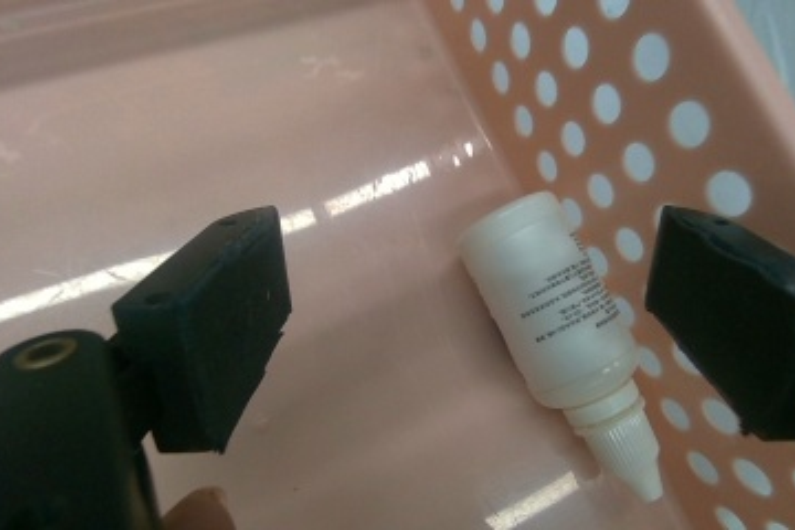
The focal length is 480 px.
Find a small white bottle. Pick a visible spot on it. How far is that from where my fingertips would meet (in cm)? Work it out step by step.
Where the fingertips would meet: pixel (465, 244), depth ≈ 10.8 cm
Small white bottle: pixel (559, 305), depth ≈ 11.7 cm
Forward = object depth - fingertip depth = 11.7 - 10.8 = 0.9 cm
Right of the fingertips ≈ 2.3 cm
Down from the fingertips ≈ 1.4 cm
Distance = √(forward² + right² + down²) = √(0.9² + 2.3² + 1.4²) = 2.8 cm
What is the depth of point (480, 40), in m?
0.14
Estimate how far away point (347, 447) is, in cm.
12.7
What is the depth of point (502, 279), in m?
0.12
